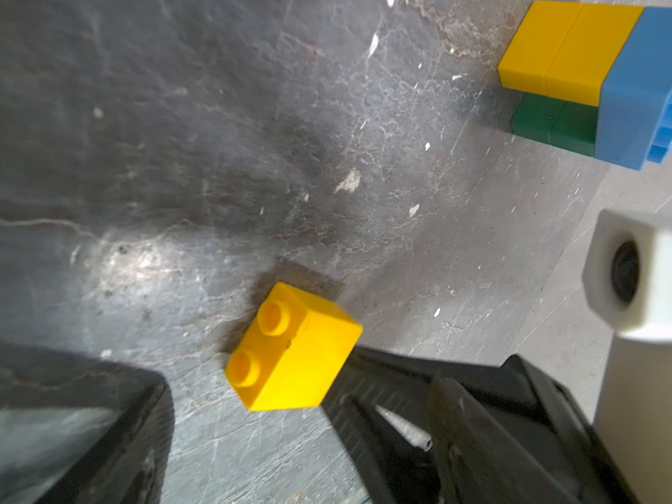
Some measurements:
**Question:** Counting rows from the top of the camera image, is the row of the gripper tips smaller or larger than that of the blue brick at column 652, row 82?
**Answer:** The row number is larger for the gripper tips.

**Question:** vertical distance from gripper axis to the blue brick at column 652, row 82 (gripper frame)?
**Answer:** That's 0.069 m up, gripper frame.

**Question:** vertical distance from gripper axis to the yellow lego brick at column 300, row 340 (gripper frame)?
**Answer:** That's 0.008 m up, gripper frame.

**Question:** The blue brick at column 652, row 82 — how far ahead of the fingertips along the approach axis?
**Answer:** Something like 0.063 m.

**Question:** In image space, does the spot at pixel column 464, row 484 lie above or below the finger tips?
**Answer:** In the picture, the spot at pixel column 464, row 484 is below the finger tips.

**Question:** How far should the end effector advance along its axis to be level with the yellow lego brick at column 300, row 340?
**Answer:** 0.014 m more.

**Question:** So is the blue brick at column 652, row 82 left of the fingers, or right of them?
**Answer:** Pretty sure it's right.

